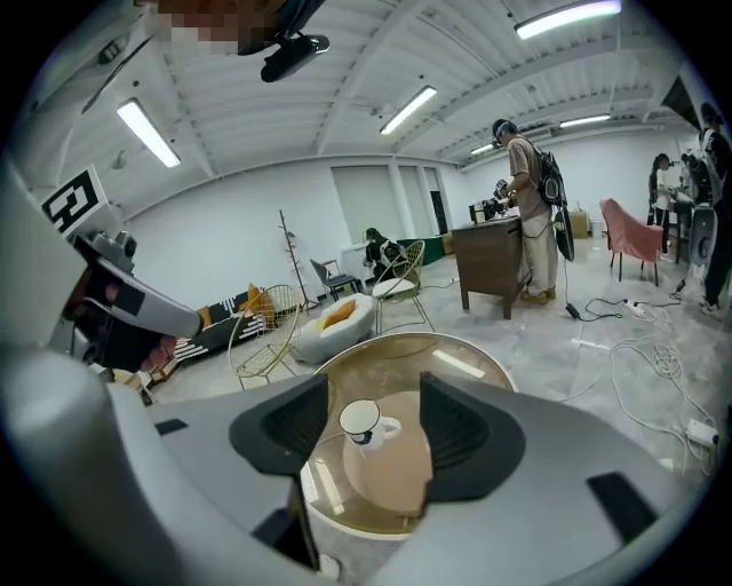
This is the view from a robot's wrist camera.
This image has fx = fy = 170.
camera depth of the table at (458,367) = 500 mm
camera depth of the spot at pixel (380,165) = 3578 mm
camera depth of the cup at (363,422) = 262 mm
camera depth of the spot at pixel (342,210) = 3241 mm
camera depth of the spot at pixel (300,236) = 2945 mm
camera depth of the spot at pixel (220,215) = 2294 mm
